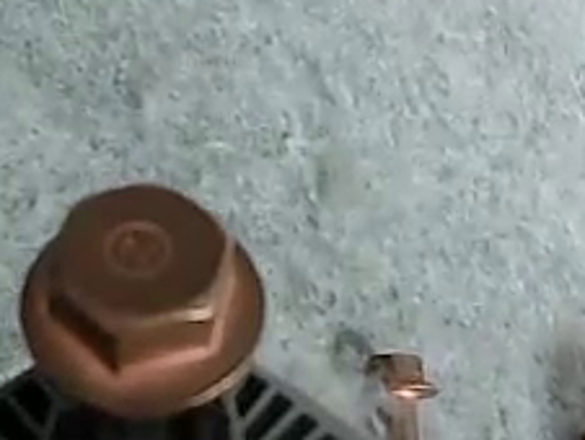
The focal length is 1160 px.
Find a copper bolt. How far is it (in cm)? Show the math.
Position in the image: (141, 298)
Edge pixels: (81, 400), (211, 216)
Size in the image = sqrt((211 - 81)^2 + (400 - 216)^2) = 225 px
Actual size: about 2.1 cm
Depth = focal length * actual size / size in the image = 1160 * 2.1 / 225 = 10.8 cm
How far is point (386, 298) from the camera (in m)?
0.303
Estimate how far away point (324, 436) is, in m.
0.112
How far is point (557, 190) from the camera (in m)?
0.390
